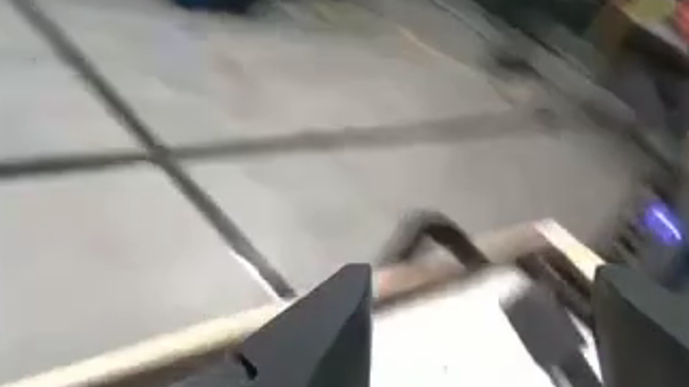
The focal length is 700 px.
In camera coordinates, the spot at pixel [469, 219] has a depth of 278 centimeters.
From the viewpoint of this photo, the spot at pixel [360, 315] is 9 centimeters away.
The spot at pixel [360, 315] lies at a distance from the spot at pixel [435, 58] of about 436 centimeters.
The distance between the camera and the spot at pixel [339, 37] comes out to 396 centimeters.
